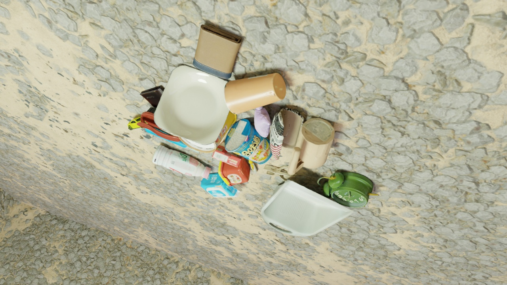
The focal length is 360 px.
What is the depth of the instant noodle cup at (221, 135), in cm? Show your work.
Opposite edges: (183, 142), (236, 115)
Actual size ≈ 15.6 cm
Size in pixels = √((236 - 183)² + (142 - 115)²) = 59 px
Distance from the camera = focal length · actual size / size in pixels = 360 · 15.6 / 59 = 95.2 cm
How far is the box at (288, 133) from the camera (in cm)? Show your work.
Opposite edges: (293, 109), (275, 159)
Actual size ≈ 13.3 cm
Size in pixels = √((293 - 275)² + (159 - 109)²) = 53 px
Distance from the camera = focal length · actual size / size in pixels = 360 · 13.3 / 53 = 90.3 cm
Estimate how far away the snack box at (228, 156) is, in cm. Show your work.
Opposite edges: (214, 151), (240, 162)
Actual size ≈ 7.9 cm
Size in pixels = √((240 - 214)² + (162 - 151)²) = 28 px
Distance from the camera = focal length · actual size / size in pixels = 360 · 7.9 / 28 = 101.6 cm
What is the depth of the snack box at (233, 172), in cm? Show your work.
Opposite edges: (218, 171), (250, 171)
Actual size ≈ 10.1 cm
Size in pixels = 250 - 218 = 32 px
Distance from the camera = focal length · actual size / size in pixels = 360 · 10.1 / 32 = 113.6 cm
